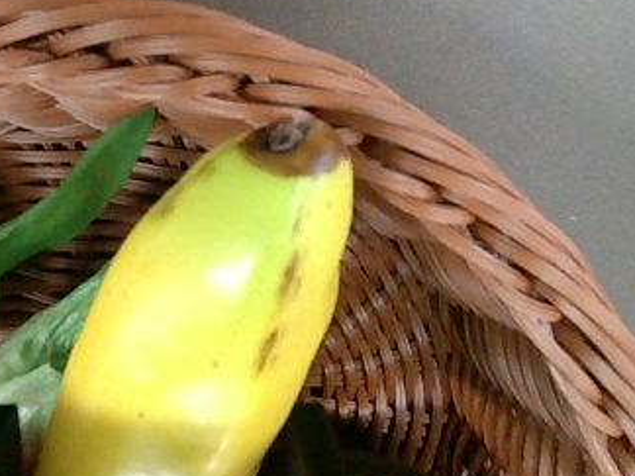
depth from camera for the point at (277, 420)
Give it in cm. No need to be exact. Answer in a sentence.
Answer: The distance between the lens and the point at (277, 420) is 12cm.
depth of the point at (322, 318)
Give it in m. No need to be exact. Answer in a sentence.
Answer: Along the camera's viewing axis, the point at (322, 318) is 0.12m out.
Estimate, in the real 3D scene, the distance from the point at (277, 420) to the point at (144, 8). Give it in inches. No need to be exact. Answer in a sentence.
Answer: The distance of the point at (277, 420) from the point at (144, 8) is about 3in.
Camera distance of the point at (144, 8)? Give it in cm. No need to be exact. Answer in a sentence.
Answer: The camera sees the point at (144, 8) at a depth of 12cm.
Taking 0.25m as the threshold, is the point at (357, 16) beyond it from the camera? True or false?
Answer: False
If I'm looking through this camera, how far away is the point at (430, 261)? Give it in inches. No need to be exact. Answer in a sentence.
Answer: The range from the camera to the point at (430, 261) is 7in.
